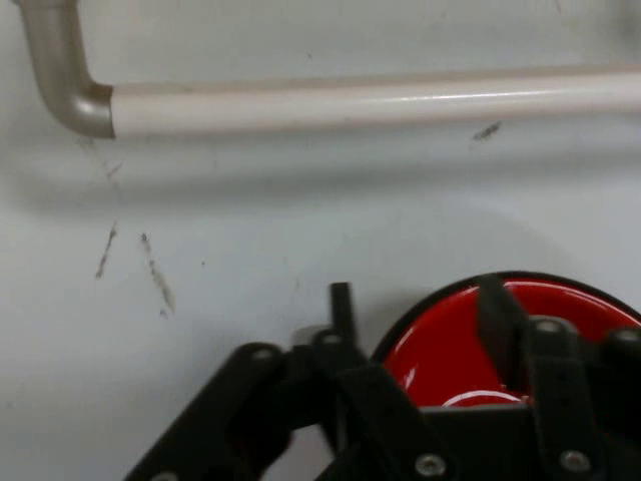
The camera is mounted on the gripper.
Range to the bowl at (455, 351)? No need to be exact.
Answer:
10 in
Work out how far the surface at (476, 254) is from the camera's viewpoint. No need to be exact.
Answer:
12 in
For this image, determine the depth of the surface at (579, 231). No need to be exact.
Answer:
12 in
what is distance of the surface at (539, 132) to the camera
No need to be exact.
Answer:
13 in
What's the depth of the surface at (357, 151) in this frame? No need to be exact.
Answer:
12 in
